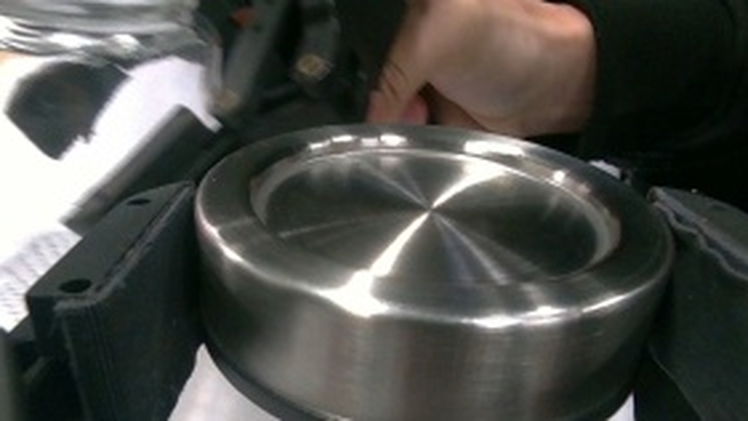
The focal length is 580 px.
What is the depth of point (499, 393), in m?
0.078
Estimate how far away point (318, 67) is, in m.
0.138
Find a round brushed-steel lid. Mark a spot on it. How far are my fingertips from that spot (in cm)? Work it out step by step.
Where the fingertips would meet: at (409, 249), depth ~ 10.8 cm
Round brushed-steel lid: at (368, 337), depth ~ 7.4 cm
Forward = object depth - fingertip depth = 7.4 - 10.8 = -3.4 cm
Right of the fingertips ~ -0.7 cm
Down from the fingertips ~ 1.3 cm
Straight-line distance = sqrt(forward**2 + right**2 + down**2) = sqrt((-3.4)**2 + (-0.7)**2 + 1.3**2) = 3.7 cm
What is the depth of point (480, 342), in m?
0.074
